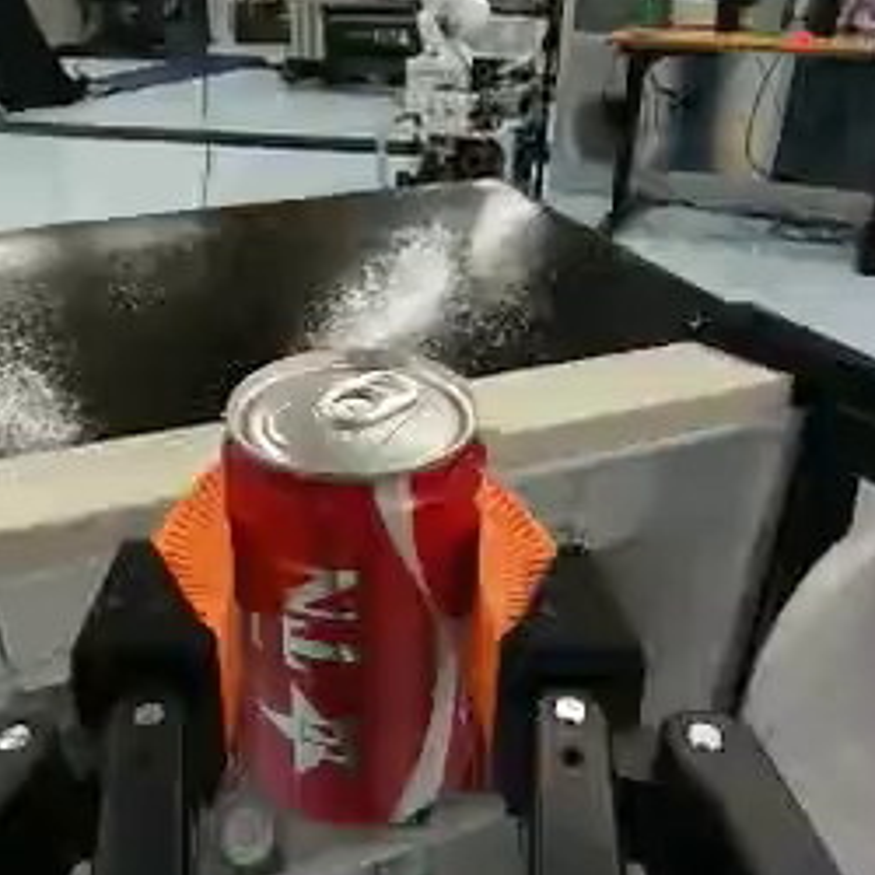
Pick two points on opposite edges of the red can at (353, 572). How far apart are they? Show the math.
Actual span: about 10.3 cm
Edges: (353, 355), (353, 820)
Span in the image = 820 - 355 = 465 px
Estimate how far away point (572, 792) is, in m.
0.12
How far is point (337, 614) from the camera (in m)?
0.16
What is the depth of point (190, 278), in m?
0.52
